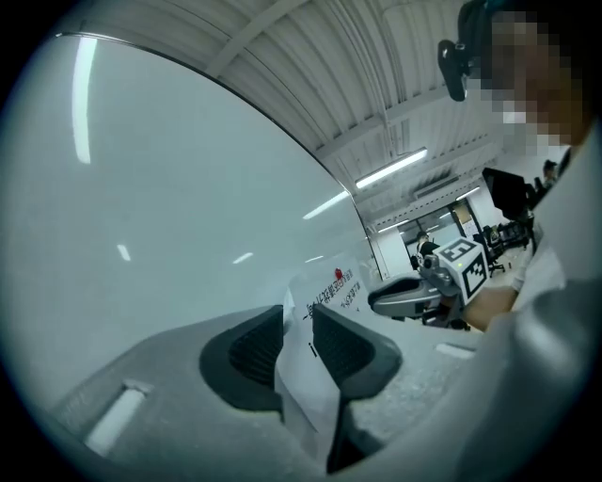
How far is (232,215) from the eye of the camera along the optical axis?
0.420 feet

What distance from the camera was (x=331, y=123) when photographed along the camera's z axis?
1388 millimetres

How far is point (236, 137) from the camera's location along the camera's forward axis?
0.17 m

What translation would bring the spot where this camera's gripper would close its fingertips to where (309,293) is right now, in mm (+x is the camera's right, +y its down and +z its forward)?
(3, 13, 59)

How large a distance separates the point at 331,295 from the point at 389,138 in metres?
2.10

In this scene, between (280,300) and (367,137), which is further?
(367,137)

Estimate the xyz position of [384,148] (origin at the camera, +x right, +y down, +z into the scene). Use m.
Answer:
(1.302, -1.440, 1.828)

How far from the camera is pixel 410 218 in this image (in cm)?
458.7

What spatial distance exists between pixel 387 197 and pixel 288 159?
12.891ft

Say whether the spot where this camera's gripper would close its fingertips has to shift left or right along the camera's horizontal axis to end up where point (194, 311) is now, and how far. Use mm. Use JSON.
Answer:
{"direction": "left", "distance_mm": 78}

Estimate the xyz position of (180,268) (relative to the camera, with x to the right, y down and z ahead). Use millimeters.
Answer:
(-81, 20, 77)

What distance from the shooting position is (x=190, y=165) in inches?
4.18

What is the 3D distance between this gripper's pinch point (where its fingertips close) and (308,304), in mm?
53

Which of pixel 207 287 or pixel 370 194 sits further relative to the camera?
pixel 370 194

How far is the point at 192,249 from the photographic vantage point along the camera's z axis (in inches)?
3.49

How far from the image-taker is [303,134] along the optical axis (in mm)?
1485

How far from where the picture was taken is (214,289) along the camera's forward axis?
9.1 cm

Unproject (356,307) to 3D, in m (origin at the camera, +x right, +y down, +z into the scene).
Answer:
(0.109, 0.134, 0.255)

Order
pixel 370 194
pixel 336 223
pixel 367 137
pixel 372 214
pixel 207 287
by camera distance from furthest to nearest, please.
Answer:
pixel 372 214 > pixel 370 194 > pixel 367 137 > pixel 336 223 > pixel 207 287

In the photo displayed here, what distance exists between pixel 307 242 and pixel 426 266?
0.690 feet

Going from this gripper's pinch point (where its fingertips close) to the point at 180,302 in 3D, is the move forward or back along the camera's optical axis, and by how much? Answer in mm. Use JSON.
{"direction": "back", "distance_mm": 41}

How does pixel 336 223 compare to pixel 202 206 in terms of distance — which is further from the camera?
pixel 336 223

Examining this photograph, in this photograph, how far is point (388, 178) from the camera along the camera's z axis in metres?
2.59

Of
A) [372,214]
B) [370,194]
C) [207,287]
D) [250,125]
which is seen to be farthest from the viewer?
[372,214]

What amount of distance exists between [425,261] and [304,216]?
0.23 m

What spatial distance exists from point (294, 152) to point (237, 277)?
0.34 m

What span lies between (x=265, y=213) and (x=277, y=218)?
1.9 centimetres
